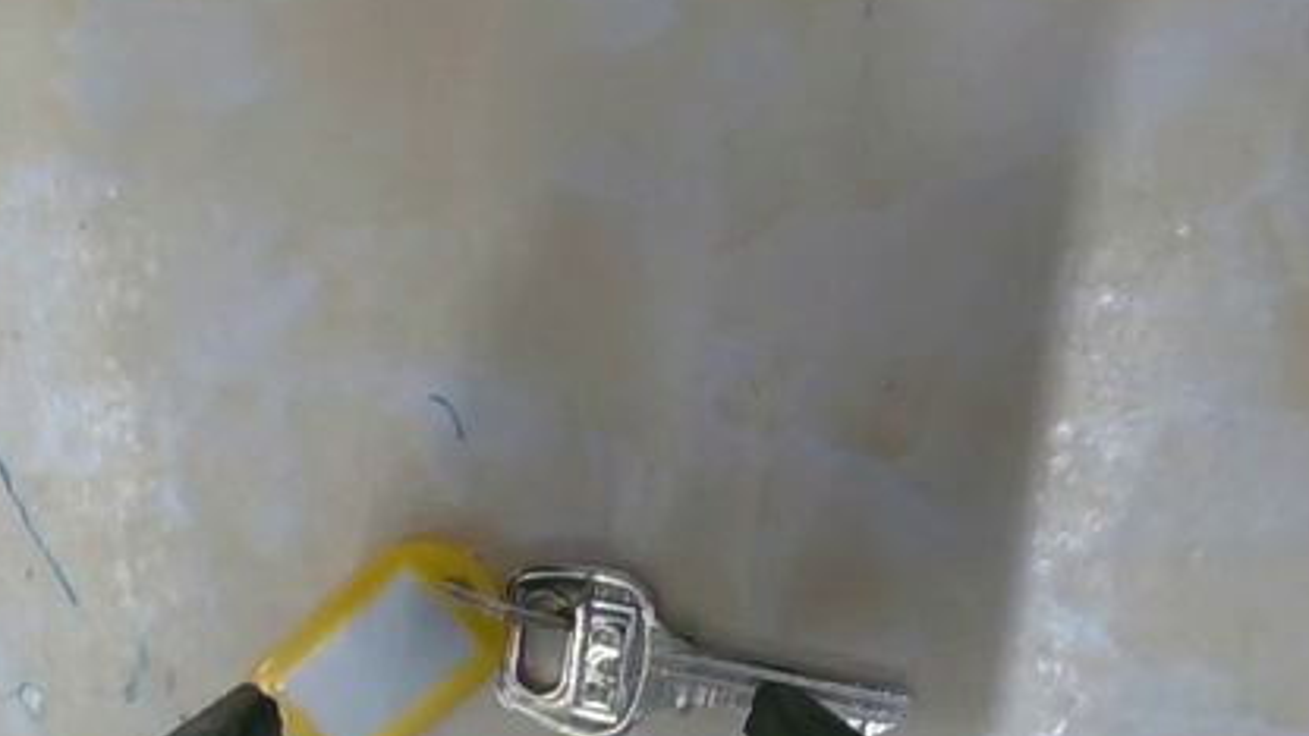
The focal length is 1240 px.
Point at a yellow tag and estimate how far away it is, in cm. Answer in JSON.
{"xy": [388, 655], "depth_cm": 16.9}
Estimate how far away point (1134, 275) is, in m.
0.13
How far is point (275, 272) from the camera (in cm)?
15.4
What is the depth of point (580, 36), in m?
0.14
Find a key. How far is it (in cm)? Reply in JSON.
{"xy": [586, 680], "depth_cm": 16.4}
